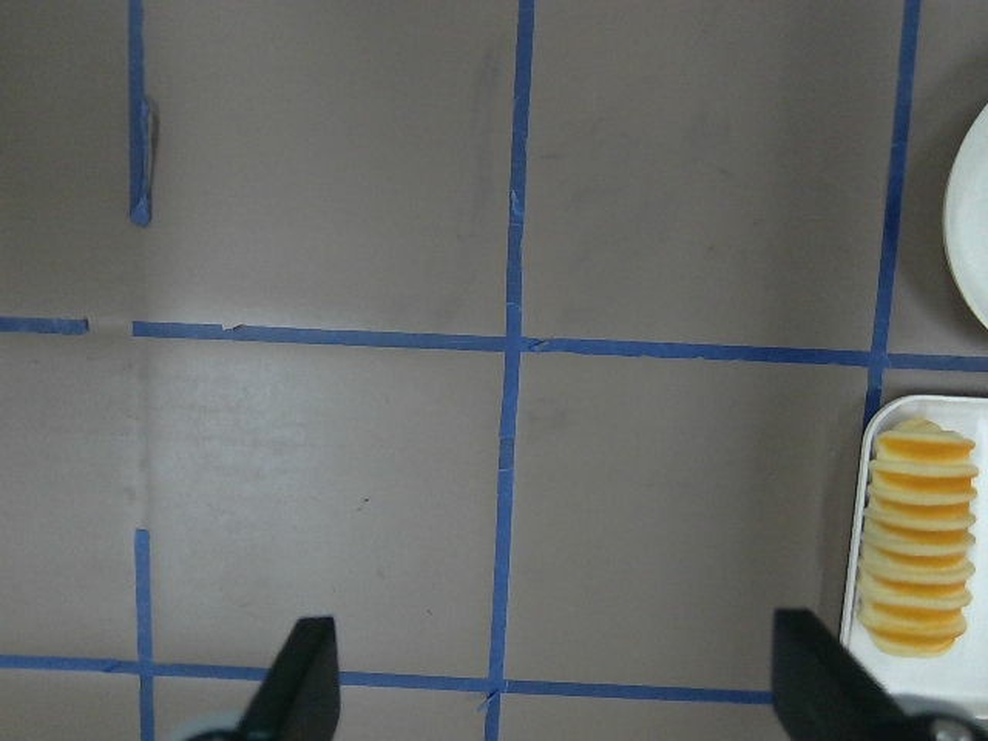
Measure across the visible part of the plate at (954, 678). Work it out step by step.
Actual span: about 21.2 cm
Edges: (913, 395), (913, 695)
Span in pixels = 695 - 395 = 300 px
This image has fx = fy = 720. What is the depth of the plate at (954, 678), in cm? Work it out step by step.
Depth = focal length * actual span / span in pixels = 720 * 21.2 / 300 = 50.9 cm
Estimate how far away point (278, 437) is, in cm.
48.0
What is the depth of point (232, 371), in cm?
47.4
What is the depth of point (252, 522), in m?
0.49
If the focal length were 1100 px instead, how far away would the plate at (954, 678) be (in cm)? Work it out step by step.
Depth = focal length * actual span / span in pixels = 1100 * 21.2 / 300 = 77.7 cm
